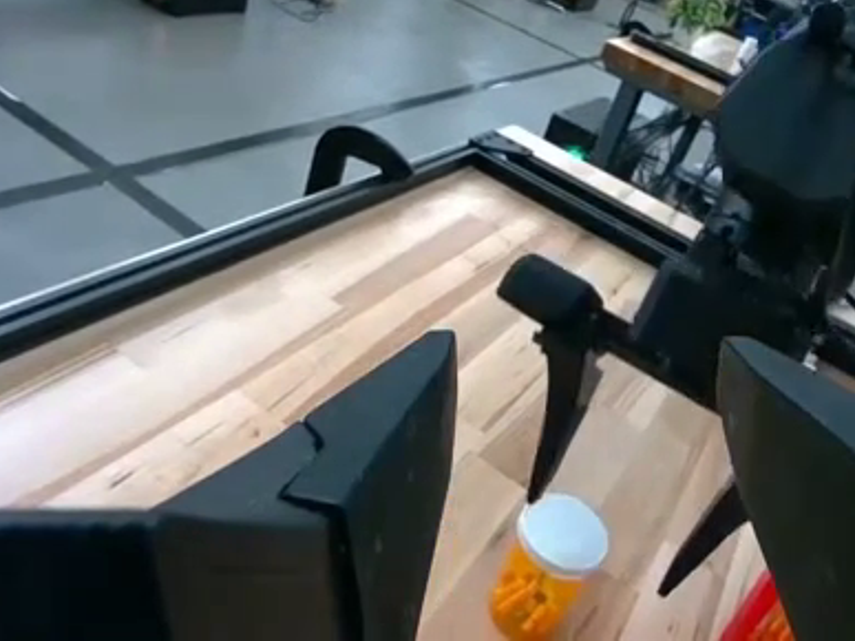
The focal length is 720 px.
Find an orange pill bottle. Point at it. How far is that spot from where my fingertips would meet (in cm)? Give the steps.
Where the fingertips would meet: pixel (599, 374), depth ≈ 11.0 cm
Orange pill bottle: pixel (560, 544), depth ≈ 33.9 cm
Forward = object depth - fingertip depth = 33.9 - 11.0 = 22.9 cm
Right of the fingertips ≈ 0.3 cm
Down from the fingertips ≈ 12.1 cm
Straight-line distance = √(forward² + right² + down²) = √(22.9² + 0.3² + 12.1²) = 25.9 cm
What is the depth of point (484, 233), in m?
0.713
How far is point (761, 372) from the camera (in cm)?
9.4
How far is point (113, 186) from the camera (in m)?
2.093
